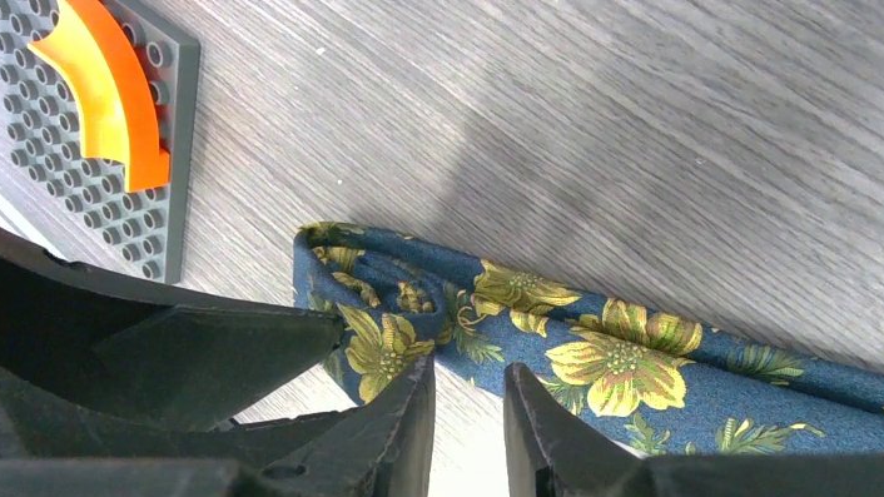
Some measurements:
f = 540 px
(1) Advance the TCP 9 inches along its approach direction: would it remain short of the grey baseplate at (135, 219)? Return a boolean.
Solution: false
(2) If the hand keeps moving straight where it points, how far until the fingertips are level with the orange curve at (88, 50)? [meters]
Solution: 0.129 meters
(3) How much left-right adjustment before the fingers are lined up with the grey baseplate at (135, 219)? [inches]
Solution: 6.6 inches to the left
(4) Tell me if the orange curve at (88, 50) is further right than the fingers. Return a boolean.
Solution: false
